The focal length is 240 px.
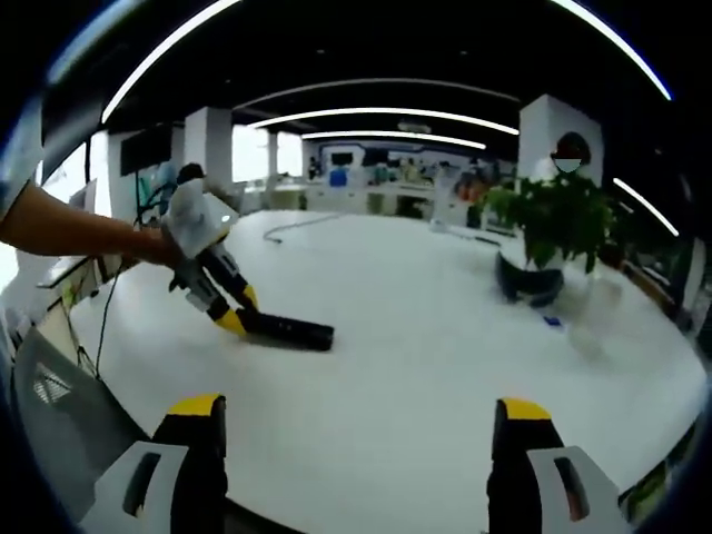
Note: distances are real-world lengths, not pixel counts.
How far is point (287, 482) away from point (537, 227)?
60.8 cm

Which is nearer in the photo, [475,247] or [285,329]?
[285,329]

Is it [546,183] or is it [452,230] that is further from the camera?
[452,230]

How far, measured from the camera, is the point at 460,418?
0.206 m

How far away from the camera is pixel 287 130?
4.468m

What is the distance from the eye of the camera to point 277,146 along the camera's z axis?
14.950 feet

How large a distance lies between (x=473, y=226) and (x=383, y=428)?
2683 millimetres

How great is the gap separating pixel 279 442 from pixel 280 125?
5.853 m

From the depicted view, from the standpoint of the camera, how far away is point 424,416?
0.699ft

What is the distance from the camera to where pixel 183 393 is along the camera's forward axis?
20.7 cm

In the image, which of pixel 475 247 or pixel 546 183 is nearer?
pixel 546 183

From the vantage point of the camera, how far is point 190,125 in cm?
245.9

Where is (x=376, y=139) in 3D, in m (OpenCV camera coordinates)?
(0.423, -3.227, 4.428)

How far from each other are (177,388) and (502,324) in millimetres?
505

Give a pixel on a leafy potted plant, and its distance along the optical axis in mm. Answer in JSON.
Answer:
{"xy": [556, 228], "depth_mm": 355}

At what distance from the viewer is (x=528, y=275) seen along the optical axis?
0.428m

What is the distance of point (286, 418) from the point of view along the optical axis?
0.207 meters

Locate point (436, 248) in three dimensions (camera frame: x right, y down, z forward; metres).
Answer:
(0.247, -0.119, 0.698)
